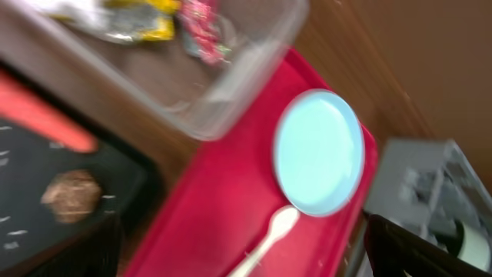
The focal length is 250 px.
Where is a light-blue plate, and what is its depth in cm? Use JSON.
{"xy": [318, 147], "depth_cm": 39.2}
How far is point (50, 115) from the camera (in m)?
0.204
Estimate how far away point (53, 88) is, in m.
0.224
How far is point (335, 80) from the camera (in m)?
0.419
